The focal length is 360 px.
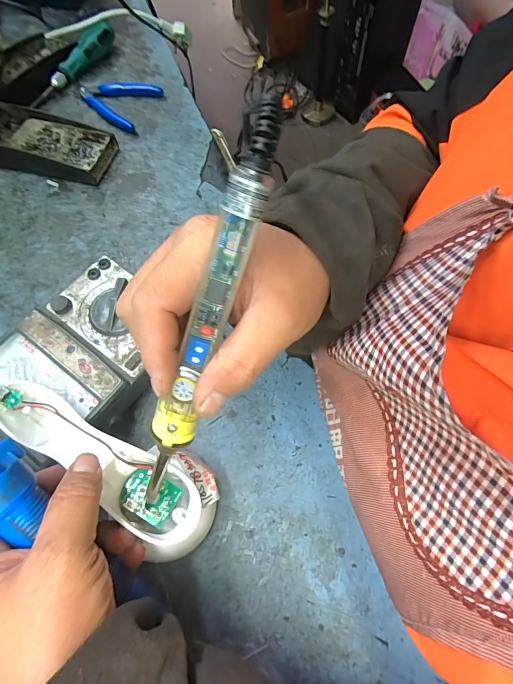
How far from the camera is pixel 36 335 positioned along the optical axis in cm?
29.9

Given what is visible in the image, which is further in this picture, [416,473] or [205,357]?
[416,473]

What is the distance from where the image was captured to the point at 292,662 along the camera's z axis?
26.0 centimetres

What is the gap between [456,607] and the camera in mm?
176

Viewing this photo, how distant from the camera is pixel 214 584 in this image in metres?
0.279

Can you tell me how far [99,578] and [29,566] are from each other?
3.2cm

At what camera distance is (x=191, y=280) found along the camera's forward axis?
170mm

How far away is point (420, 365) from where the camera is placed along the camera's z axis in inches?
5.98

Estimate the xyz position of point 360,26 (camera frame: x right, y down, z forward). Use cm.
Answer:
(39.2, -119.2, 137.8)

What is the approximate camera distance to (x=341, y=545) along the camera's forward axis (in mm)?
287

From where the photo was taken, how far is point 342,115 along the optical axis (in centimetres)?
167.3

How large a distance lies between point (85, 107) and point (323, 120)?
145.0cm

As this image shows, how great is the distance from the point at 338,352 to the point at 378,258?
0.071 m

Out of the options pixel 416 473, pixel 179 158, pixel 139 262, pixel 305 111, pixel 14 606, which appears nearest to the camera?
pixel 14 606

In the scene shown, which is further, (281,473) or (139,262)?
(139,262)

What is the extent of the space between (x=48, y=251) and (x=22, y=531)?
0.305 meters

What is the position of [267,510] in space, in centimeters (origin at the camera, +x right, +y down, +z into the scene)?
(0.9, 13.7, 29.8)

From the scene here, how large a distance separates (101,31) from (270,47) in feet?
5.305

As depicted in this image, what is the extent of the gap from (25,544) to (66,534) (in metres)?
0.032

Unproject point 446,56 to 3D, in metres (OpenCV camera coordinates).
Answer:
(0.720, -1.080, 1.378)

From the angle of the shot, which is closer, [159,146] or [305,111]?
[159,146]

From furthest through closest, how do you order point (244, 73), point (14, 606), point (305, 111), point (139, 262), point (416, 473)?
1. point (244, 73)
2. point (305, 111)
3. point (139, 262)
4. point (416, 473)
5. point (14, 606)

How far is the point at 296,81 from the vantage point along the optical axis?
1778mm
